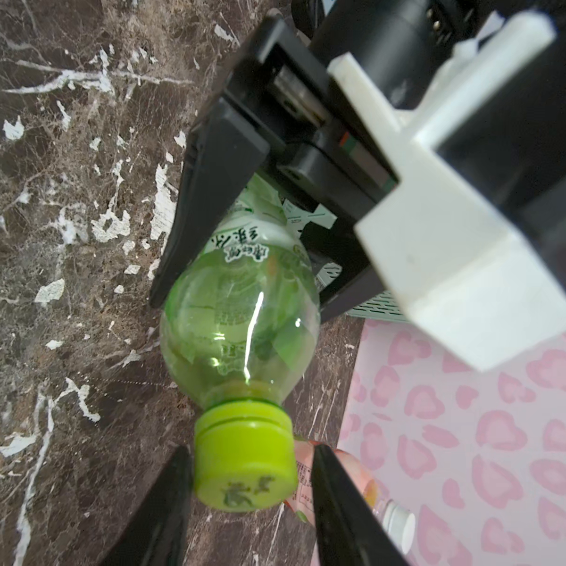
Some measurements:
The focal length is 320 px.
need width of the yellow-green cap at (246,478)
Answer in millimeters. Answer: 27 millimeters
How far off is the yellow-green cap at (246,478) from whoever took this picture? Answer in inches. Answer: 3.2 inches
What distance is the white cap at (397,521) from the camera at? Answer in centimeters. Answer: 25.7 centimeters
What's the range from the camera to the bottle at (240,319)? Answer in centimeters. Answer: 10.5 centimeters
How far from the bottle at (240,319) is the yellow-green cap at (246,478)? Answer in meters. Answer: 0.043 meters
